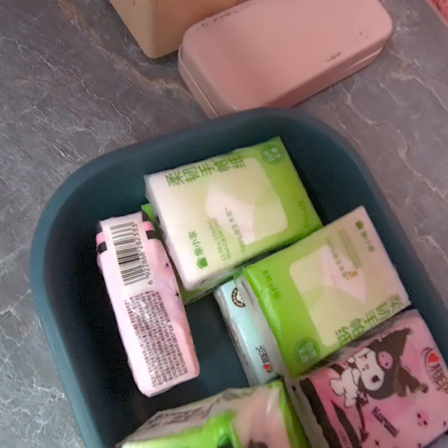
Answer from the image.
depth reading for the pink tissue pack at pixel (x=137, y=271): 15 cm
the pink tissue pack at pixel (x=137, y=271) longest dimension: 7 cm
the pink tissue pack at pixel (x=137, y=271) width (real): 3 cm
